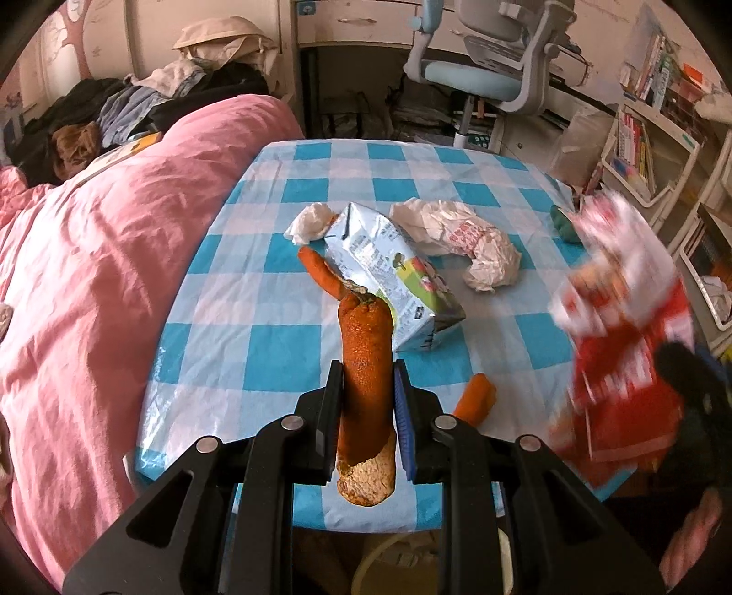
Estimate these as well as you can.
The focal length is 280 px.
**Question:** Pixel x=444, y=252: more than 50 cm from the lens or not?
**Answer:** no

**Question:** What is the depth value of pixel x=381, y=172?
**Answer:** 36.0 cm

**Question:** How far into the scene is pixel x=494, y=419, counting from the camera?
**Answer:** 17.3 cm

**Question:** How far apart, point to point, are pixel x=336, y=65 and pixel x=311, y=98?
**Answer:** 38.2 cm

**Question:** So how far away from us is pixel x=336, y=65 in this picture?
**Answer:** 109.7 cm

**Question:** Depth estimate for pixel x=311, y=98, please.
**Answer:** 98.2 cm

**Question:** Let me know the depth of pixel x=482, y=318.
**Answer:** 22.7 cm

